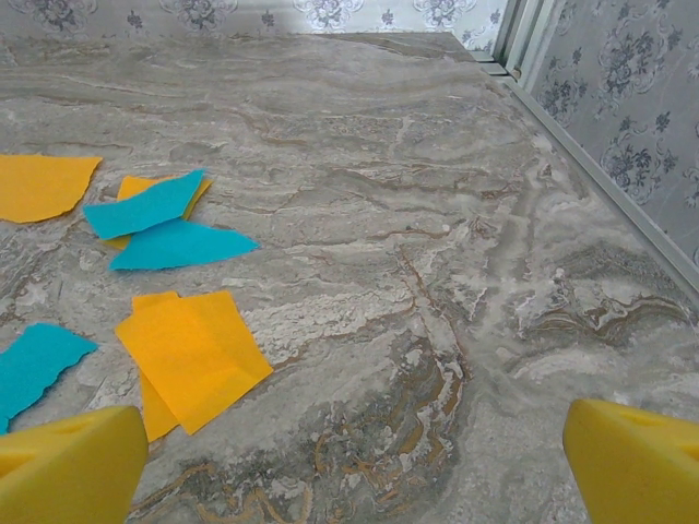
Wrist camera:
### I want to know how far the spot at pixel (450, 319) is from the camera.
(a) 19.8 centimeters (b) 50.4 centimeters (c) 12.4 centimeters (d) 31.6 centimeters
a

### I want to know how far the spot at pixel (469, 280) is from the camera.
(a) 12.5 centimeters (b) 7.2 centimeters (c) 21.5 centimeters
c

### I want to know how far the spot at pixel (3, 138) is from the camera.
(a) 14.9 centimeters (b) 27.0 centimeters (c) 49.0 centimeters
b

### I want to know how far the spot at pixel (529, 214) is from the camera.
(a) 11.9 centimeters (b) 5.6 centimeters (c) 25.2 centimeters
c

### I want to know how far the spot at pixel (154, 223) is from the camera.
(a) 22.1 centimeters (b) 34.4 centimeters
a

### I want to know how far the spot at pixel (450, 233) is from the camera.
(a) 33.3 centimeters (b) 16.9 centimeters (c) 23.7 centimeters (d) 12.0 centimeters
c

